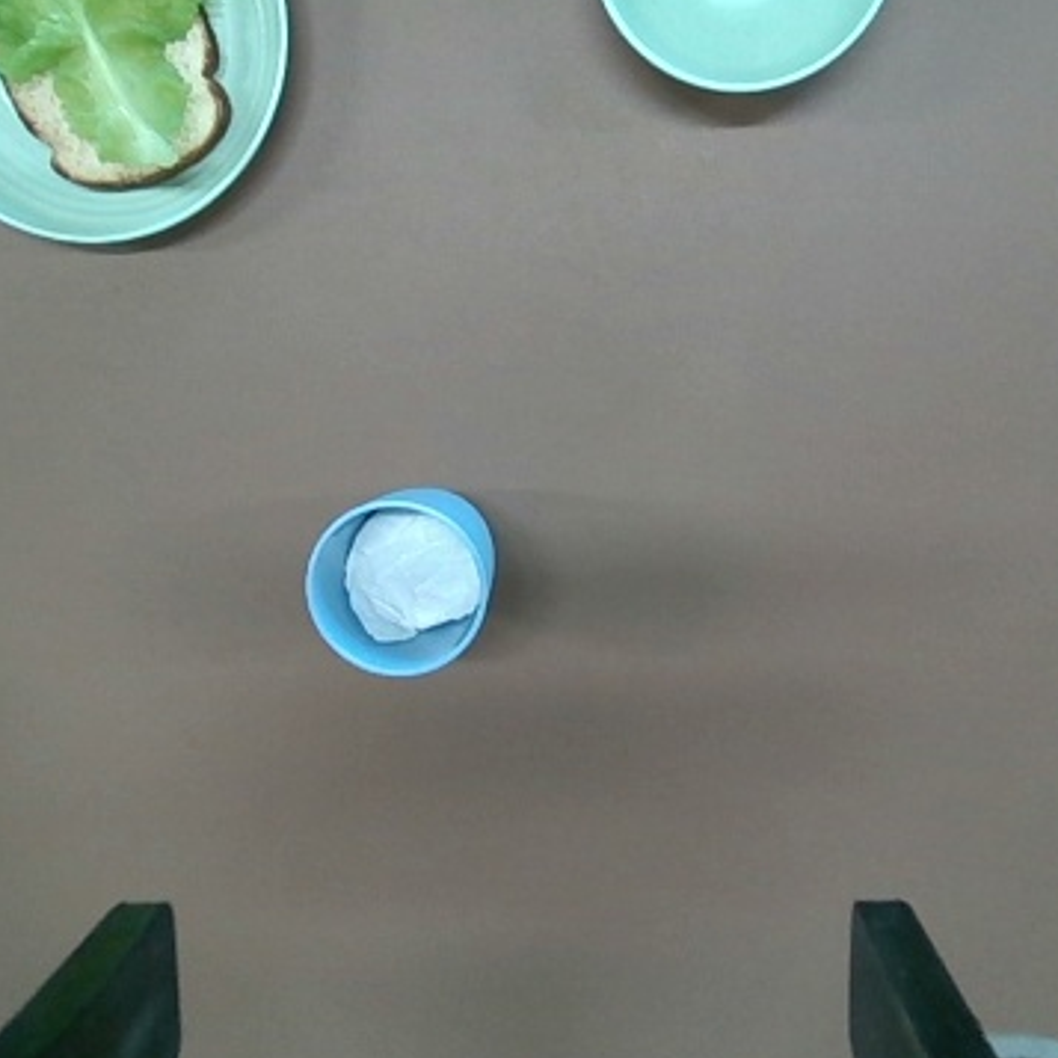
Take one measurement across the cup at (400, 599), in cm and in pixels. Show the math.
Real span ≈ 8.4 cm
Endpoints: (400, 490), (400, 677)
Apparent span = 677 - 490 = 187 px
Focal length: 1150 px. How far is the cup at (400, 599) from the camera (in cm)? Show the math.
Distance from the camera = focal length · real span / apparent span = 1150 · 8.4 / 187 = 51.7 cm
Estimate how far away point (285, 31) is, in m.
0.54
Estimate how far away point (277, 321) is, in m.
0.59
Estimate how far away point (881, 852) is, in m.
0.62
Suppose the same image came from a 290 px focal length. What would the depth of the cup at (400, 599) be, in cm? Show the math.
Distance from the camera = focal length · real span / apparent span = 290 · 8.4 / 187 = 13.0 cm
